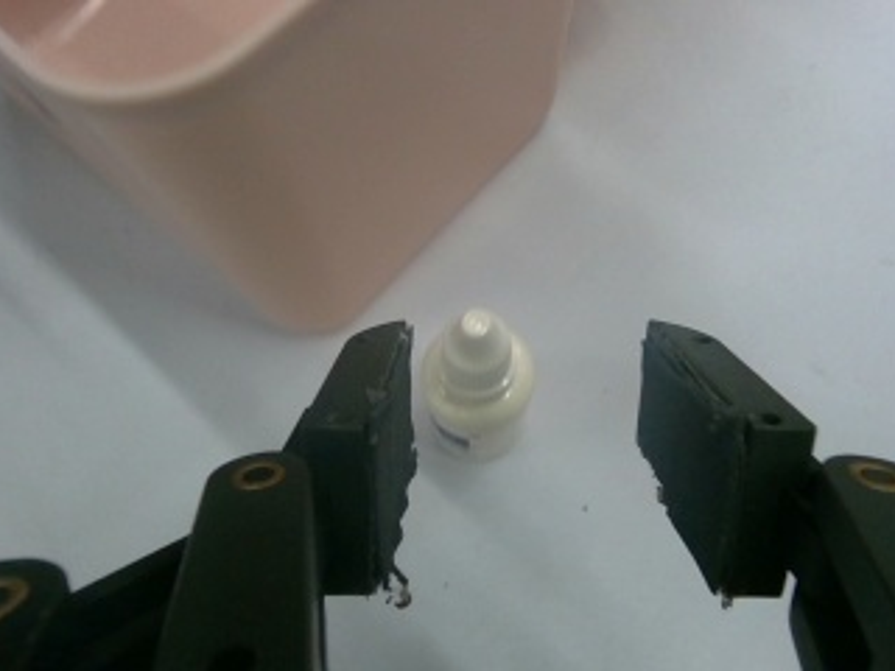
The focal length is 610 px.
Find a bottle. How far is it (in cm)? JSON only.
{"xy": [479, 403], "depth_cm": 15.2}
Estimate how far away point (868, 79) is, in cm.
25.8
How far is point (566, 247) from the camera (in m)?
0.231
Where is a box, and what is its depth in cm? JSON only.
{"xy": [303, 155], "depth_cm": 13.6}
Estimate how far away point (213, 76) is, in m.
0.101
